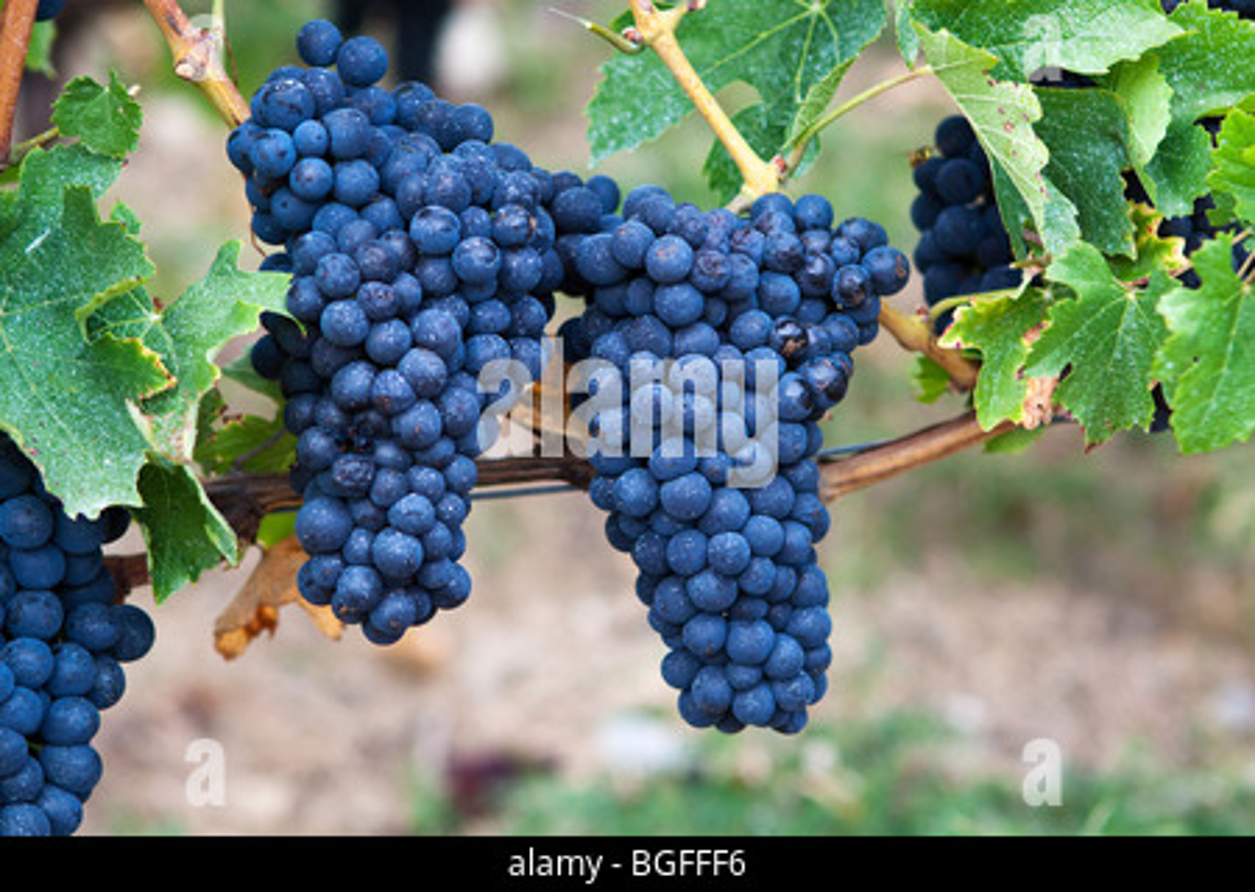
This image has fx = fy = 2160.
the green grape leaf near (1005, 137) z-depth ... 680 millimetres
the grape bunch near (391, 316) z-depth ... 639 millimetres
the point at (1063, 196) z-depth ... 714 millimetres
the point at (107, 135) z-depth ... 669 millimetres
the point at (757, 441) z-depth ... 664 millimetres
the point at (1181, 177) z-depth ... 712 millimetres
